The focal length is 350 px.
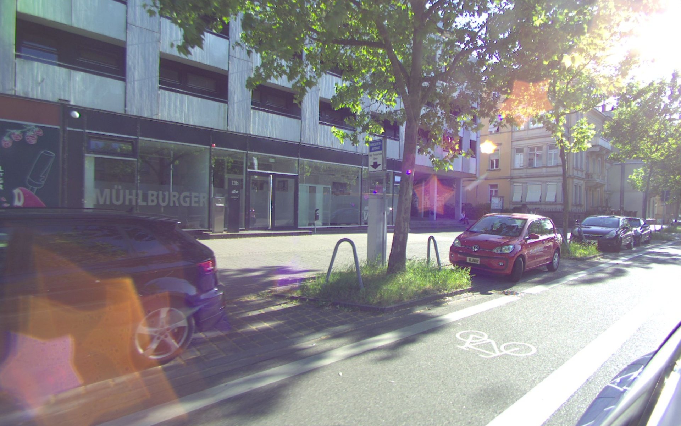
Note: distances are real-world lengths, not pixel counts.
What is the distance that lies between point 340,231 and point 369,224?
28.3 feet

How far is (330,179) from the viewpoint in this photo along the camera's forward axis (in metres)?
22.0

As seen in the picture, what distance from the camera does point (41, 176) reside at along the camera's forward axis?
10.1 m

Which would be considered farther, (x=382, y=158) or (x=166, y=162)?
(x=166, y=162)

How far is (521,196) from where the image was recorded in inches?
1561

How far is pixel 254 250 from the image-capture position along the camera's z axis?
1052cm

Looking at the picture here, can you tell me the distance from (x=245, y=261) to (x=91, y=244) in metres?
5.45

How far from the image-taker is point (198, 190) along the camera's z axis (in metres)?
13.0

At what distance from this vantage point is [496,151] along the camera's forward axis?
1649 inches

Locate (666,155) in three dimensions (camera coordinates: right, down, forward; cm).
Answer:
(2126, -331, 2260)

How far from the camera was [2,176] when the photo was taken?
9.55m

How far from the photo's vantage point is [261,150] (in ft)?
47.8

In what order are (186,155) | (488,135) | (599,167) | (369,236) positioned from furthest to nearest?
(599,167)
(488,135)
(186,155)
(369,236)

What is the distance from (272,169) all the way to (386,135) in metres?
10.2

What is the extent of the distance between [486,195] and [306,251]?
37.4m

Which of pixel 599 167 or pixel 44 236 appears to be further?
pixel 599 167

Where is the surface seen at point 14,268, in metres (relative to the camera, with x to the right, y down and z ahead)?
(-2.47, 0.44, 2.71)

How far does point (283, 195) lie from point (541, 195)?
109ft

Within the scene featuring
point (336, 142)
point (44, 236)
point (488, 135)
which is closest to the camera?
point (44, 236)

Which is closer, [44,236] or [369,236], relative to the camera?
[44,236]

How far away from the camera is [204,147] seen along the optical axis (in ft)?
44.4

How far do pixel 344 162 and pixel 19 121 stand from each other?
12.1m

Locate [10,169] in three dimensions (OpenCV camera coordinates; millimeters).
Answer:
(-8933, -1052, 9656)
